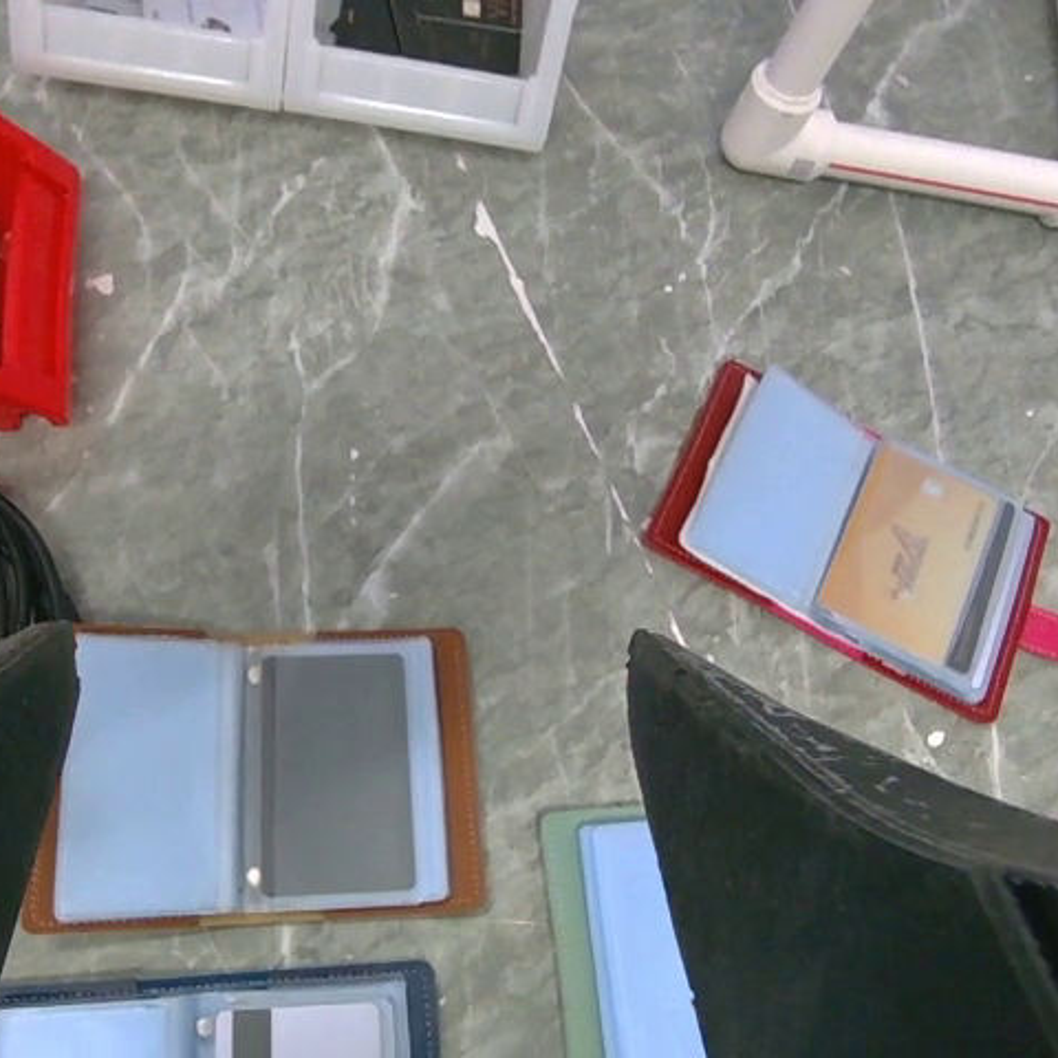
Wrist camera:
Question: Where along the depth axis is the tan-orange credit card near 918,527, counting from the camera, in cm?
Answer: 39.9 cm

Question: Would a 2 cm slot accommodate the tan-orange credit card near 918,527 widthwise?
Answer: no

